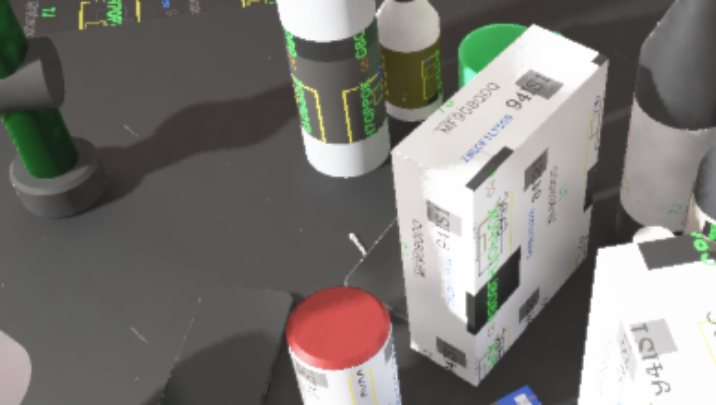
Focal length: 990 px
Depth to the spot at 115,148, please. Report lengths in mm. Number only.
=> 951
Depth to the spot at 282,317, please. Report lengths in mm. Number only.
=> 787
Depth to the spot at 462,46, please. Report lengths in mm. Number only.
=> 889
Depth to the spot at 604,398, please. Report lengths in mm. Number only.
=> 588
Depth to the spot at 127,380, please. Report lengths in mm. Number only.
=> 772
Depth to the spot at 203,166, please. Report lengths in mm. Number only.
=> 924
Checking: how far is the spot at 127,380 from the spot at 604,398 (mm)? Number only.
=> 369
